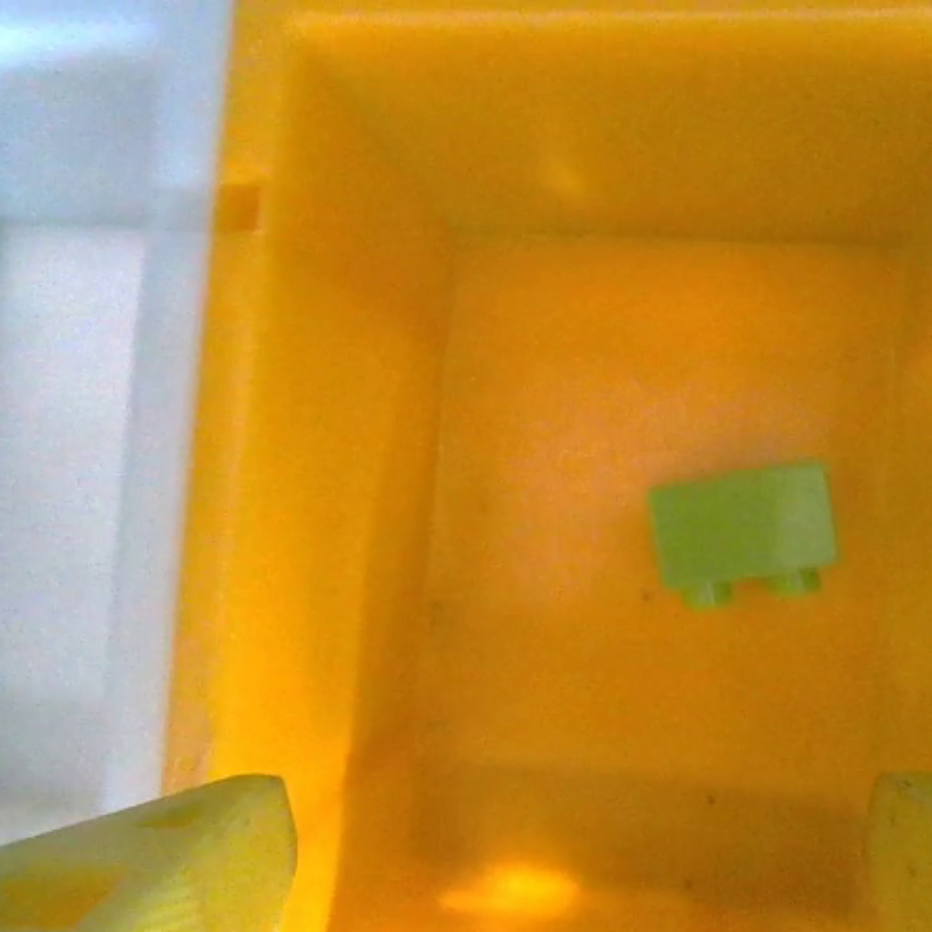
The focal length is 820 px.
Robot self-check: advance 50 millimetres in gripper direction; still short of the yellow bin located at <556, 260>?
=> Yep
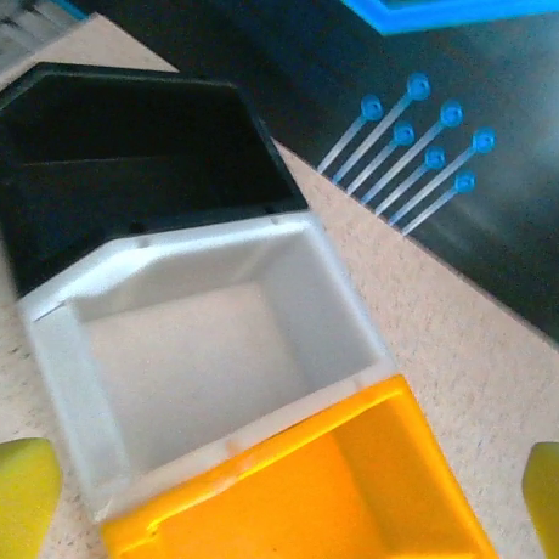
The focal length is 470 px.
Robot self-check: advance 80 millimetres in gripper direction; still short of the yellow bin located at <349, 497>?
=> Yep
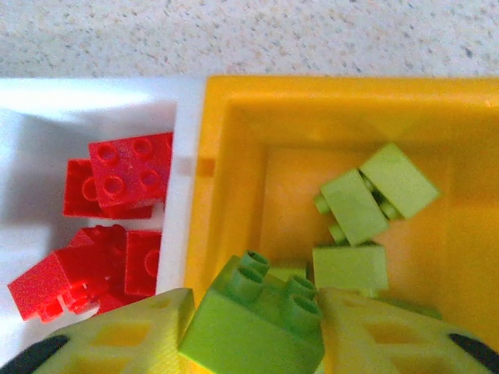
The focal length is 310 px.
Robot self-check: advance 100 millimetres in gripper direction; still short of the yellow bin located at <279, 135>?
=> Nope
